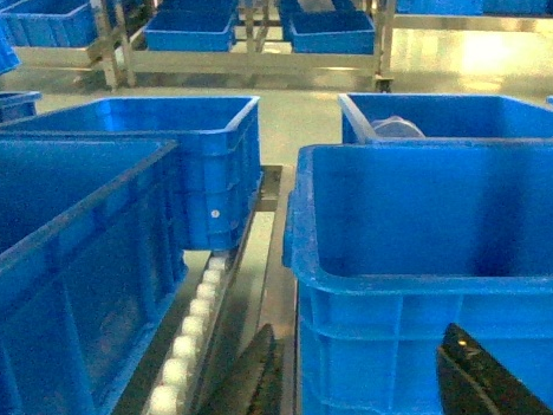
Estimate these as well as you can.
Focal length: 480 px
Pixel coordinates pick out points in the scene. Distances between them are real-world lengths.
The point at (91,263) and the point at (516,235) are 46.7 cm apart.
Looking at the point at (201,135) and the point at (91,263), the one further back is the point at (201,135).
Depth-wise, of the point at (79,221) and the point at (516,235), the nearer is the point at (79,221).
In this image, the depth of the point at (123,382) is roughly 40.2 cm.
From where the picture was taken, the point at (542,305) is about 22.0 cm away.
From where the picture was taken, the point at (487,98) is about 95.6 cm away.
